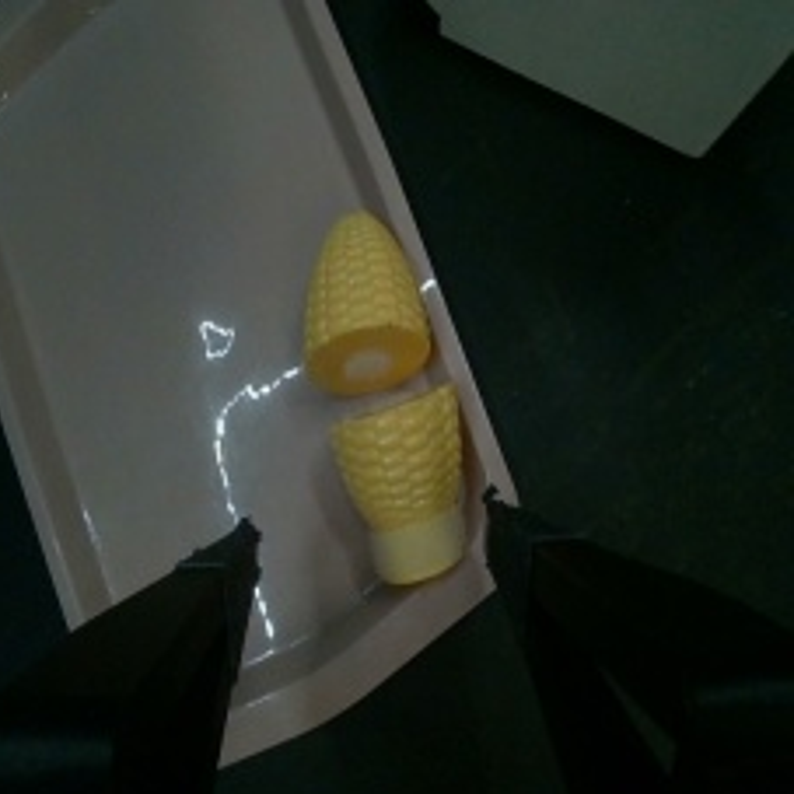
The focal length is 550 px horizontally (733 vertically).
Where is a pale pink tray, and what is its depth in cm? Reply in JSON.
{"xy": [110, 316], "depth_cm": 20.1}
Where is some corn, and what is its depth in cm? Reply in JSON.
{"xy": [400, 459], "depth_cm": 15.3}
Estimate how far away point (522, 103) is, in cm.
18.3
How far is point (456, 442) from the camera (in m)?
0.160
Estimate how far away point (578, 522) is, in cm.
17.6
